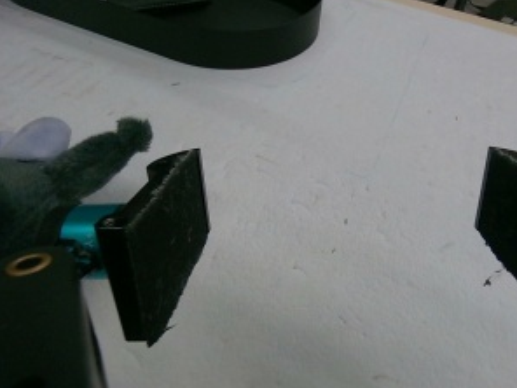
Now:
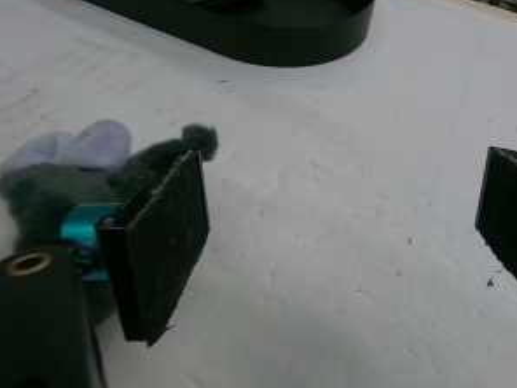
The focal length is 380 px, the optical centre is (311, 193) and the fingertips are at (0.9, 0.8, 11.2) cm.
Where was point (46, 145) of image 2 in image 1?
out of view
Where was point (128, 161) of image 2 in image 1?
[63, 153]
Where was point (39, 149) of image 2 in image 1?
out of view
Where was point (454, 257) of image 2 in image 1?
[387, 234]
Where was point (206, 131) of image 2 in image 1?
[140, 123]
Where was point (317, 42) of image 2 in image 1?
[266, 45]
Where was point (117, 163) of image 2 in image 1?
[53, 154]
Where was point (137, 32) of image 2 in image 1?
[93, 41]
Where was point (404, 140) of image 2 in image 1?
[346, 131]
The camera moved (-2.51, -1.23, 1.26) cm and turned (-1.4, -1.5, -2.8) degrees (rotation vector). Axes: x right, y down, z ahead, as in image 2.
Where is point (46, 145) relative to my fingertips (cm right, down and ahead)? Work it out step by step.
Match in image 1: out of view, so can't triangulate
Depth ≈ 14.4 cm
Right of the camera = (x - centre x) × depth / focal length = (46 - 311) × 14.4 / 380 = -10.0 cm
Down from the camera = (y - centre y) × depth / focal length = (145 - 193) × 14.4 / 380 = -1.8 cm
From the fingertips = (right, down, depth) - fingertips = (-10.0, -1.8, 14.4) - (0.9, 0.8, 11.2) = (-10.9, -2.6, 3.2) cm
Is that point where the fingertips would close? no
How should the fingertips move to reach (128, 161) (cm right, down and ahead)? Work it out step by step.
Match in image 1: (63, 153)
Lens distortion: small
With the camera's turn undone = (63, 153) rotated by (1.4, 1.5, 2.8) degrees = (79, 133)
Shift in x = 79 - 128 = -49 px
Pixels from centre = 79 - 311 = -232 px
Depth = (focal length × move right - pixels from centre × move ahead) / shift = (380 × (-2.51) - (-232) × 1.26) / (-49) = (-953.8 - (-292.32)) / (-49) = -661.48 / (-49) = 13.5 cm
Right of the camera = (x - centre x) × depth / focal length = (128 - 311) × 13.5 / 380 = -6.5 cm
Down from the camera = (y - centre y) × depth / focal length = (161 - 193) × 13.5 / 380 = -1.1 cm
From the fingertips = (right, down, depth) - fingertips = (-6.5, -1.1, 13.5) - (0.9, 0.8, 11.2) = (-7.4, -1.9, 2.3) cm
Is that point where the fingertips would close? no
